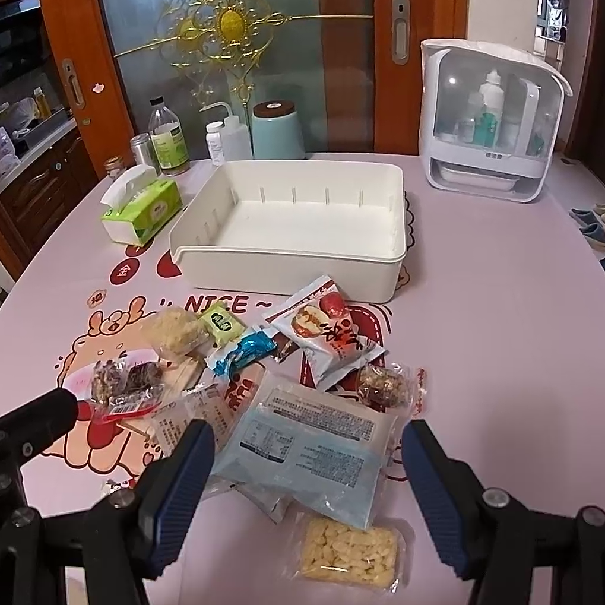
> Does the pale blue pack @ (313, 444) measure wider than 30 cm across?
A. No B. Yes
A.
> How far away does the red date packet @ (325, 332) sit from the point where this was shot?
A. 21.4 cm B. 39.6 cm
B.
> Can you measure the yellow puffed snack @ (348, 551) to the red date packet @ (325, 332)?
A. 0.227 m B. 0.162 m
A.
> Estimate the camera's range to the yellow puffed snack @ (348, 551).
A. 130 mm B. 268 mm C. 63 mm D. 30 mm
B.
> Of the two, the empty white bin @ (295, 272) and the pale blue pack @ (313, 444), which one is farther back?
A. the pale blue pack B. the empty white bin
B.
